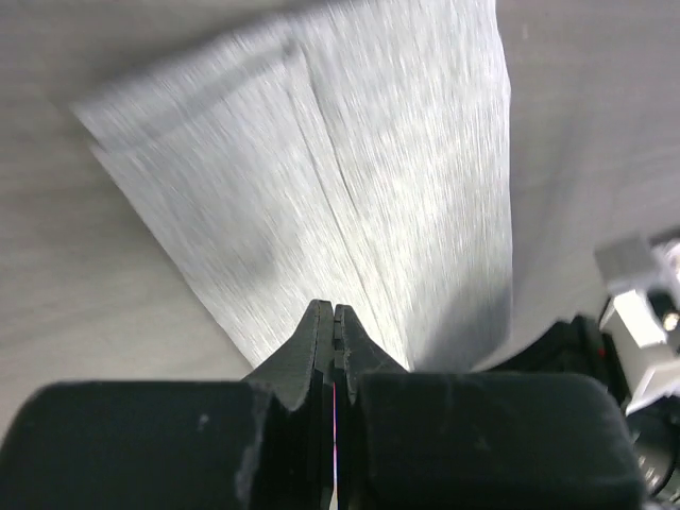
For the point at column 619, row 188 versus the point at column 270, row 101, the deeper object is the point at column 619, row 188.
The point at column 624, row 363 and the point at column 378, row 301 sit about 0.126 metres from each other.
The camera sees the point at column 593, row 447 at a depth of 0.031 metres.
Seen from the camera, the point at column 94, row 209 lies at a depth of 0.142 metres.
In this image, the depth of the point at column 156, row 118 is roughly 0.140 metres.
